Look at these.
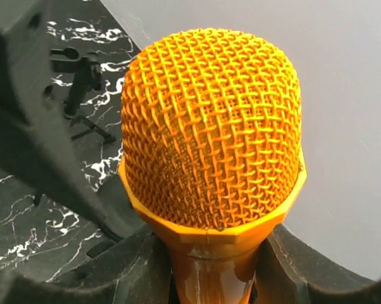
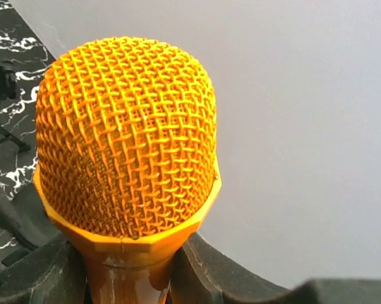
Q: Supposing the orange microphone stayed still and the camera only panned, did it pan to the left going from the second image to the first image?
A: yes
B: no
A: A: yes
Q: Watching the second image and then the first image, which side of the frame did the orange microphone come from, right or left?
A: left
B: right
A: A: left
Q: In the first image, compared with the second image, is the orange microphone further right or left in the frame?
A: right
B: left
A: A: right
